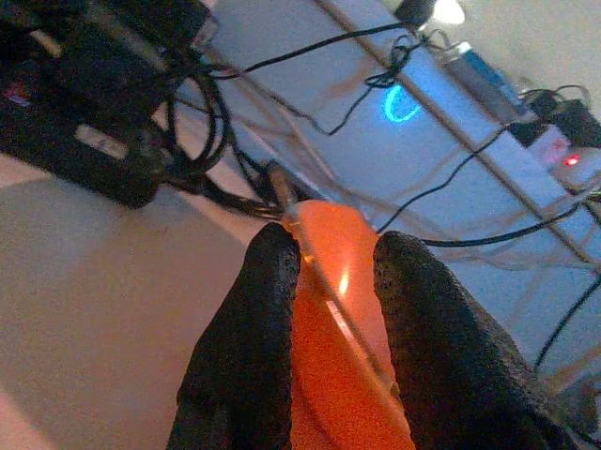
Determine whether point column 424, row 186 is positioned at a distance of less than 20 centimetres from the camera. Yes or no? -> No.
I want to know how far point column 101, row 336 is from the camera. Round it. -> 13 centimetres.
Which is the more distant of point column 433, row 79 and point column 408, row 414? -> Point column 433, row 79.
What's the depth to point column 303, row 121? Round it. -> 45 centimetres.
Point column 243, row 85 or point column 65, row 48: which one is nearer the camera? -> Point column 65, row 48.
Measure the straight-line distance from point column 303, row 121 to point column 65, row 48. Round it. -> 31 centimetres.
